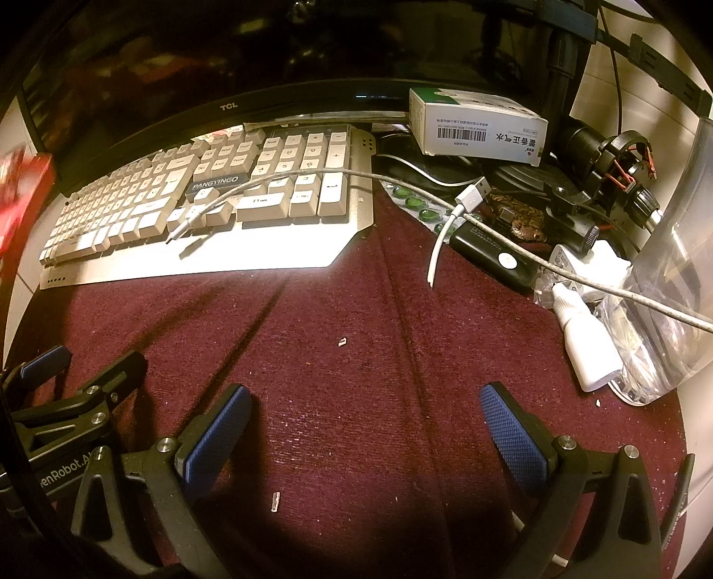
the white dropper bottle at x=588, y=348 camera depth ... 10.1 cm
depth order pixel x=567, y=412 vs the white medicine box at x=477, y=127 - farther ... the white medicine box at x=477, y=127
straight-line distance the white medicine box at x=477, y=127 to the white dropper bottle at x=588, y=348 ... 15.9 cm
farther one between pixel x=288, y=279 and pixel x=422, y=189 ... pixel x=422, y=189
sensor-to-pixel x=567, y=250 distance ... 13.7 cm
